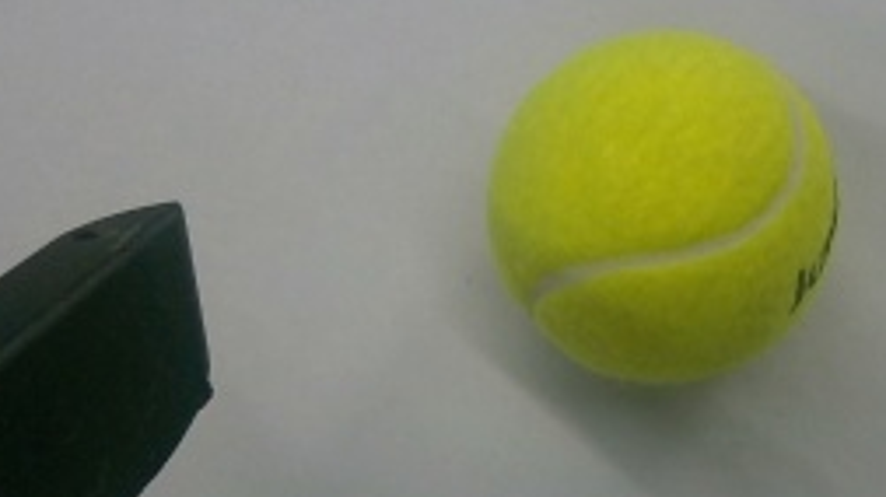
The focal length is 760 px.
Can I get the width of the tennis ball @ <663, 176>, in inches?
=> 2.3
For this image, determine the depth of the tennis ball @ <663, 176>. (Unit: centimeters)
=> 11.7
